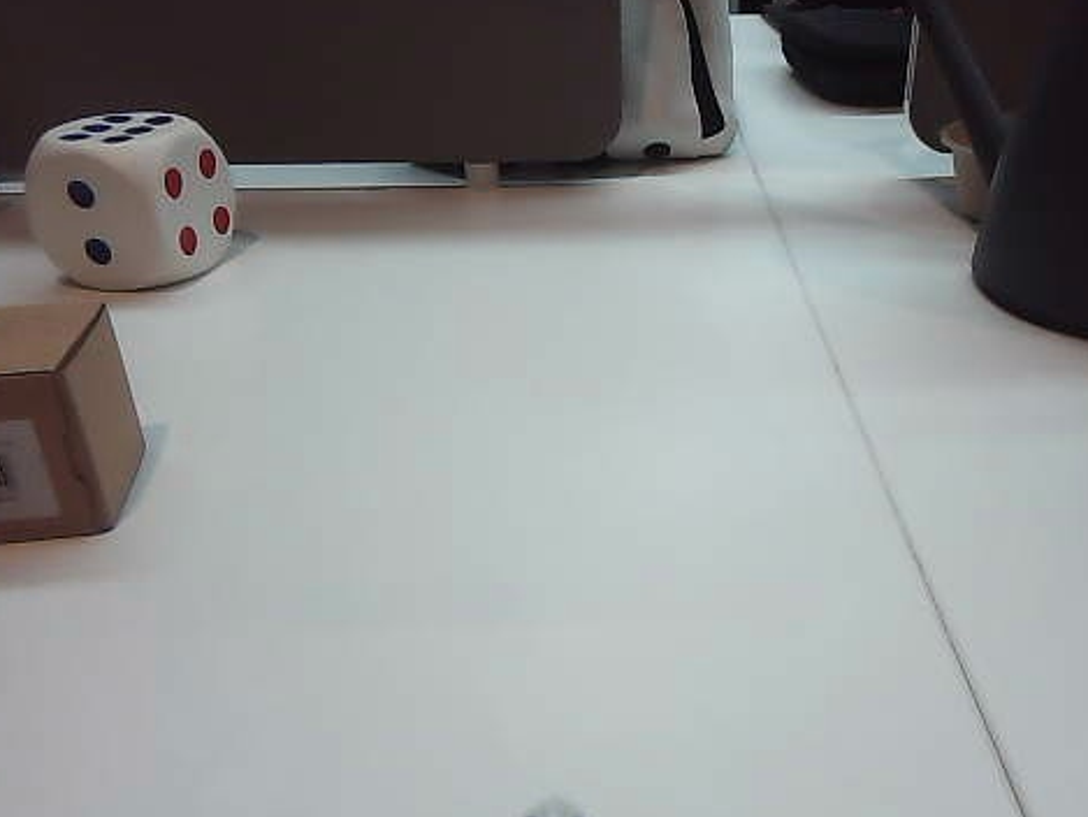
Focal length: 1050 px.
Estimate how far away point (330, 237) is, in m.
0.669
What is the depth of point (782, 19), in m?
1.052
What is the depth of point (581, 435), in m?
0.454
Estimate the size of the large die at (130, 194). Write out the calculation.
True size ≈ 10.5 cm
Endpoints: (125, 112), (136, 288)
Apparent size = sqrt((136 - 125)^2 + (288 - 112)^2) = 176 px
